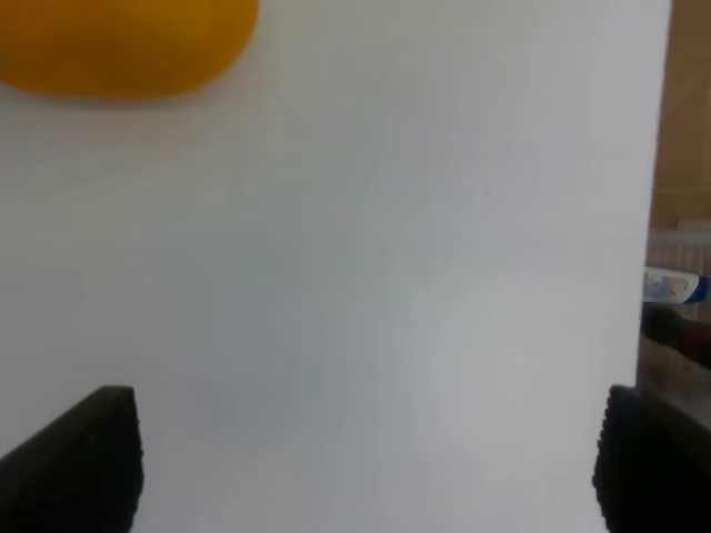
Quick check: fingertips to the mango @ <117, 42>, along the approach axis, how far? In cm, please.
19.9cm forward.
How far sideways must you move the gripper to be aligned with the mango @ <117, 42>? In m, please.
0.095m left to line up with the mango @ <117, 42>.
